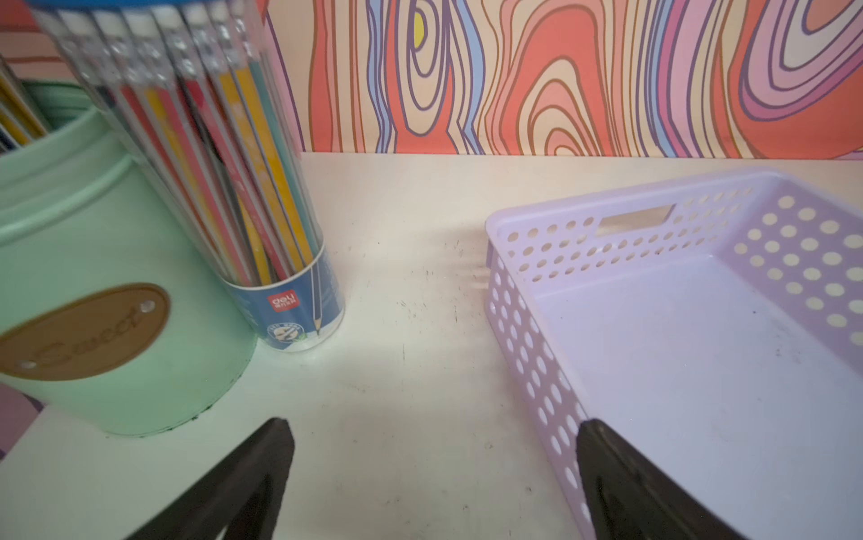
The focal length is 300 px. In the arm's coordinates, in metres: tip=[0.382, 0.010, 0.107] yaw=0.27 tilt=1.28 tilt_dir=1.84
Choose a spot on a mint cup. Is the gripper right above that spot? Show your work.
Mint cup: at (117, 290)
Where the gripper would land: (431, 504)
Gap right in the image ≈ -0.139 m
Gap up in the image ≈ 0.055 m
Image right, in the arm's axes = (cos(yaw), sin(yaw)) = (cos(0.27), sin(0.27)) = (0.964, 0.267)
Image up, in the arm's axes = (-sin(yaw), cos(yaw)) = (-0.267, 0.964)
Move = gap right × image right + gap up × image up = -0.139 × (0.964, 0.267) + 0.055 × (-0.267, 0.964) = (-0.149, 0.016) m
Target = tip + move = (0.382, 0.010) + (-0.149, 0.016) = (0.233, 0.026) m
Length of the move = √((-0.149)² + 0.016²) = 0.150 m
Lined up (within 0.02 m)? 0.150 ≥ 0.02, so no
